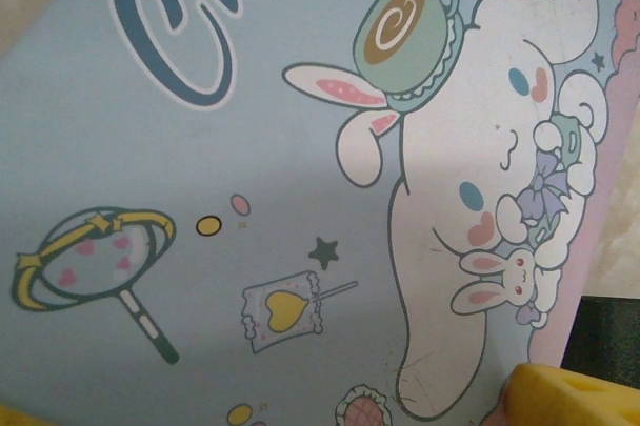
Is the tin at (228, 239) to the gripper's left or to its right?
Hmm, left.
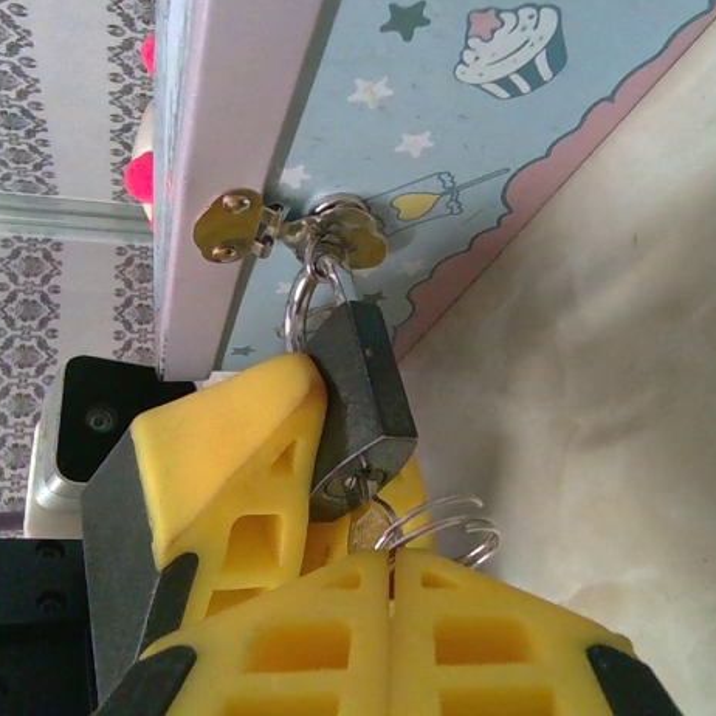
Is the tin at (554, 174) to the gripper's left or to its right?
Hmm, right.
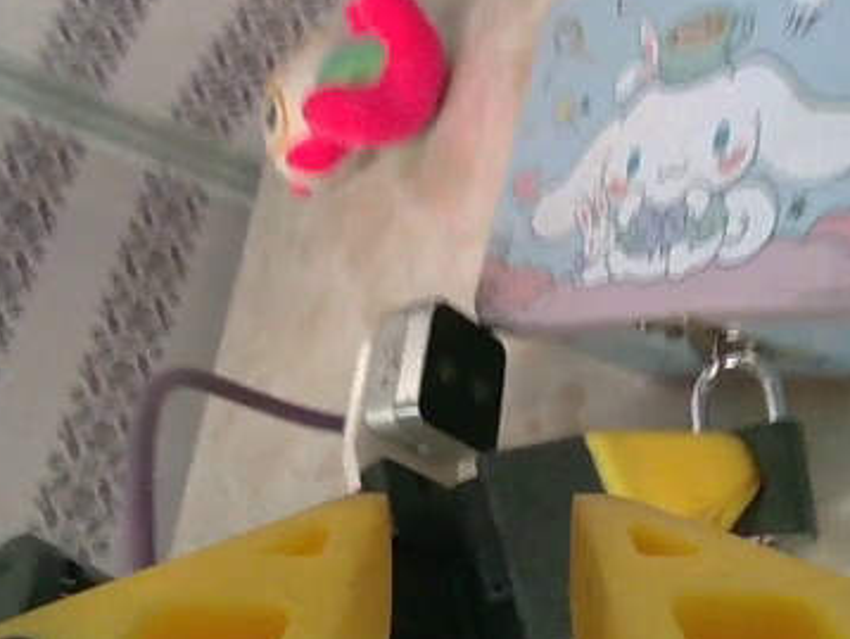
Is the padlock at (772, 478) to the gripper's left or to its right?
Hmm, right.
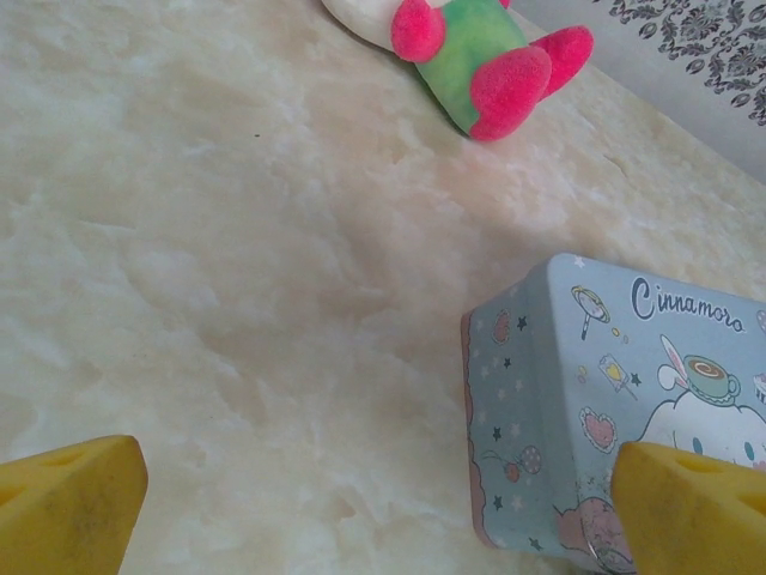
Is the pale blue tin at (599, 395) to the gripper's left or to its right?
Hmm, right.
